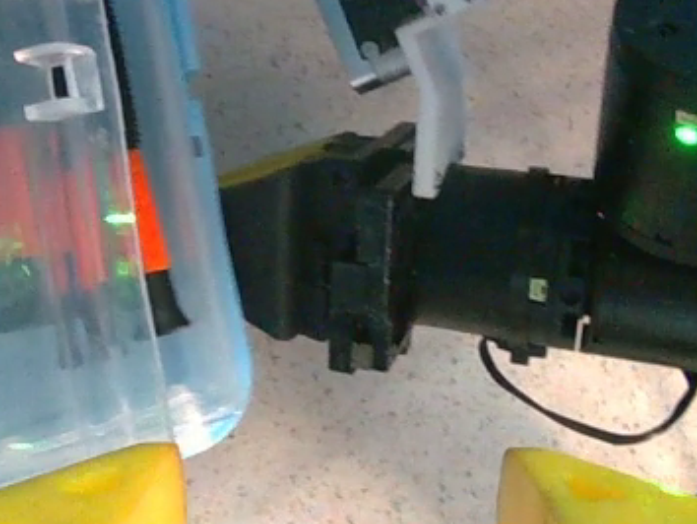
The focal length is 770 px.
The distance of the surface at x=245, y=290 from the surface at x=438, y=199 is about 7.2 centimeters.
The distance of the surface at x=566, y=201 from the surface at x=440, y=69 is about 5.6 centimeters.
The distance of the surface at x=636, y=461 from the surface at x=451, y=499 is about 14.7 centimeters.
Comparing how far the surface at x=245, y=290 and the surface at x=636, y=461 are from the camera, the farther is the surface at x=636, y=461.
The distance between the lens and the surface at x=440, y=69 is 23.2 centimeters.
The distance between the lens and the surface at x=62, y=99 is 17.8 centimeters.
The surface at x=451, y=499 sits 39.3 centimeters from the camera.
